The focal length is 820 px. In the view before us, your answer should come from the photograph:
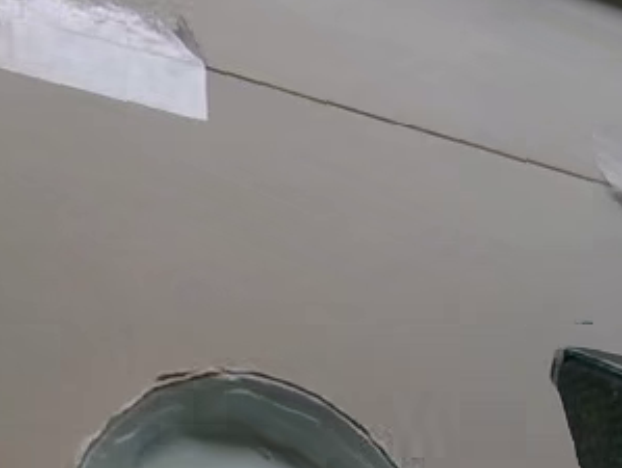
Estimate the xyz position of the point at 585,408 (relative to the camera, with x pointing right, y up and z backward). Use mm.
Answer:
(32, -21, -101)

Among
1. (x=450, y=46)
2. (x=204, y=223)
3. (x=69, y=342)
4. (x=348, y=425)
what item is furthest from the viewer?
(x=450, y=46)

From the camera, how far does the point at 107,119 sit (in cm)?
25.6

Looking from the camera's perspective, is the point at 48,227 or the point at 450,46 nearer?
the point at 48,227

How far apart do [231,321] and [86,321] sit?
0.040m

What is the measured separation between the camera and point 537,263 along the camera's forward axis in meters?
0.291

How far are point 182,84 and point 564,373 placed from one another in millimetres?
204

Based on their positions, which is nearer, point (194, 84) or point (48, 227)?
point (48, 227)

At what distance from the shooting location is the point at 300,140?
0.286 metres

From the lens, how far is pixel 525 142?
33.9 centimetres

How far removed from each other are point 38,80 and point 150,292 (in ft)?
0.288

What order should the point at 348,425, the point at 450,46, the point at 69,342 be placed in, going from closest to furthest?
the point at 348,425, the point at 69,342, the point at 450,46

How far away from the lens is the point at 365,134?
0.303m

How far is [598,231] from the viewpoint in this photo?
0.318 metres

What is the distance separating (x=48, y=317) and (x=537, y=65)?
26.8cm

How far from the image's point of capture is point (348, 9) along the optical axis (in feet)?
1.176

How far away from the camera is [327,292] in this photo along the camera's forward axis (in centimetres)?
24.3

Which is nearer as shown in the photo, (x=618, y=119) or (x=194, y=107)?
(x=194, y=107)

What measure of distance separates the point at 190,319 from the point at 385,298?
64 mm

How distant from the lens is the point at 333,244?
0.258m

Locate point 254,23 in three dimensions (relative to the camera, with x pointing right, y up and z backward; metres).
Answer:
(-0.022, 0.081, -0.323)

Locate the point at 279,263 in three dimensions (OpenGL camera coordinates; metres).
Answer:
(-0.009, -0.009, -0.243)

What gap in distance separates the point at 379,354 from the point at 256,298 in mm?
38
